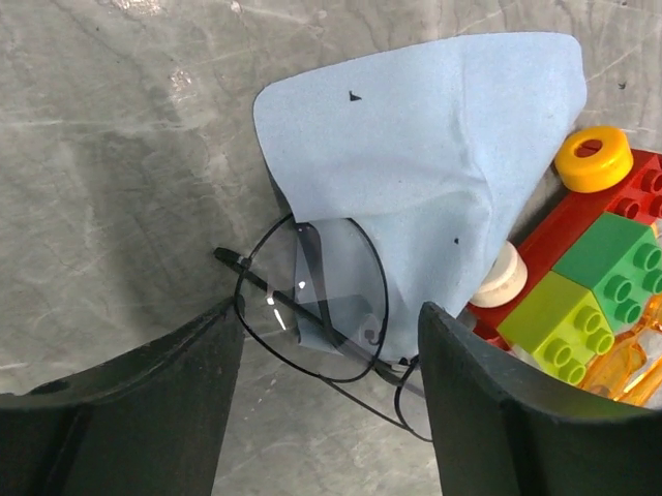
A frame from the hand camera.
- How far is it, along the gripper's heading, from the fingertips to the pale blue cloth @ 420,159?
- 4.1 cm
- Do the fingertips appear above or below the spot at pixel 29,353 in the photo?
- above
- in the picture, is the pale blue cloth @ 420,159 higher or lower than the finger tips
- higher
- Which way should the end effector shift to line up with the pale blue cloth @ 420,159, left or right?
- right
